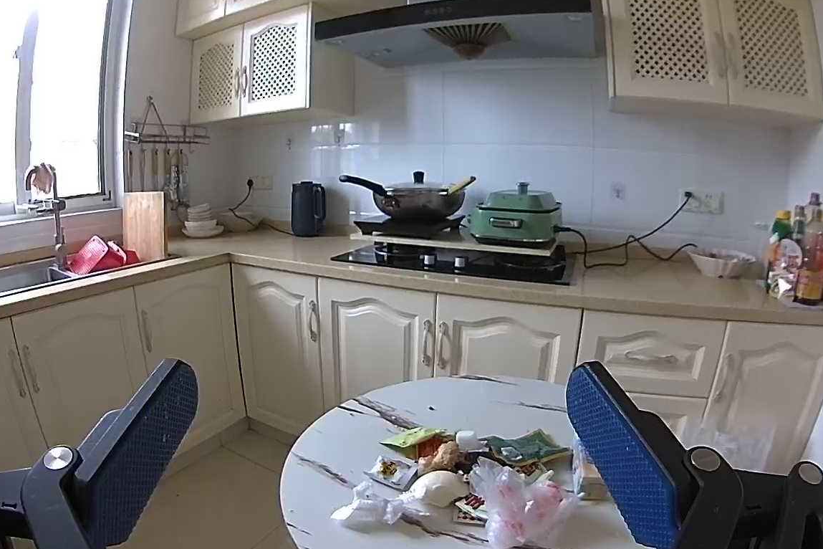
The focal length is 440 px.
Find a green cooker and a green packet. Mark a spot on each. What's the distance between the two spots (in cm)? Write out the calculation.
Green cooker: pixel (520, 216), depth ≈ 116.4 cm
Green packet: pixel (409, 438), depth ≈ 56.2 cm
Difference across the image ≈ 48.1 cm
Depth difference = 116.4 - 56.2 = 60.2 cm
Total distance = √(difference across the image² + depth difference²) = √(48.1² + 60.2²) = 77.1 cm
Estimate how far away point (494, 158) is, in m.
1.650
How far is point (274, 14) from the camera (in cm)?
170.2
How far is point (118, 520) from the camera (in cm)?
6.5
